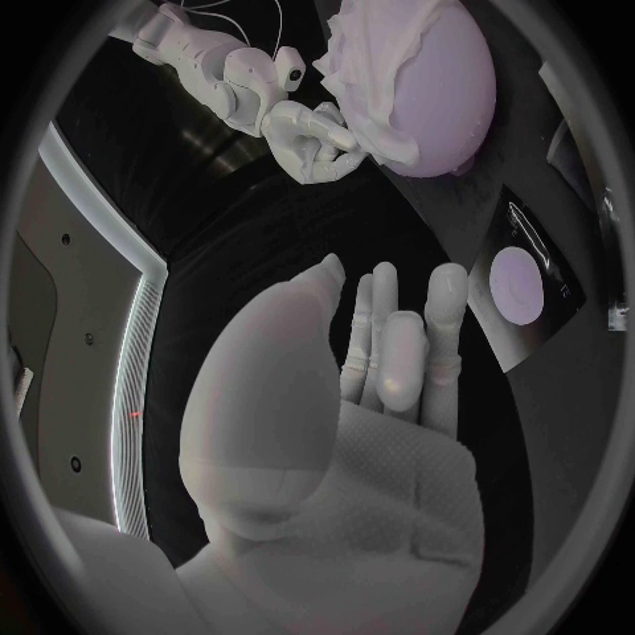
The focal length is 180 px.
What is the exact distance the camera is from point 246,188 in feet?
3.647

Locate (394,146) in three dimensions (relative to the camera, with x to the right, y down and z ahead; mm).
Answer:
(60, -112, 115)

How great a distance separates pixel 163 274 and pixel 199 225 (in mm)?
498

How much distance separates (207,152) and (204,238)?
1.687 ft

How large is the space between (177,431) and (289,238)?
1.009 m

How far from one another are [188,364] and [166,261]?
3.316ft

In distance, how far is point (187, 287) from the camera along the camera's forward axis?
1.086 metres

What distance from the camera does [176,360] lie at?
2.925 feet

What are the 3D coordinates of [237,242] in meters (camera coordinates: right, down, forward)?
(-0.504, -0.372, 1.003)

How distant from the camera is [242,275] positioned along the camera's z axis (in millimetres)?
889

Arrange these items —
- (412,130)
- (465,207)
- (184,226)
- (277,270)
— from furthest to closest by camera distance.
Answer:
(184,226) → (277,270) → (465,207) → (412,130)

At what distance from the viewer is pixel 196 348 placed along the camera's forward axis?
0.852 meters

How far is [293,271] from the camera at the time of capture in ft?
2.506

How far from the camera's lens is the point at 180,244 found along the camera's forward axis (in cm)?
126.1

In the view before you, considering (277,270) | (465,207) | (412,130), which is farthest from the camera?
(277,270)

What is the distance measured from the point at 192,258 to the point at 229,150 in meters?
0.704

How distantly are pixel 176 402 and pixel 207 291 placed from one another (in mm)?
552

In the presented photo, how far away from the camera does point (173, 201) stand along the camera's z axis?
1022 millimetres

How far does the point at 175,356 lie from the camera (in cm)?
90.9

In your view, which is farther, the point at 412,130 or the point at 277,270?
the point at 277,270

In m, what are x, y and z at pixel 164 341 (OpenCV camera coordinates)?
(-1.103, 0.127, 1.009)

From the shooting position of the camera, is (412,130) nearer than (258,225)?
Yes
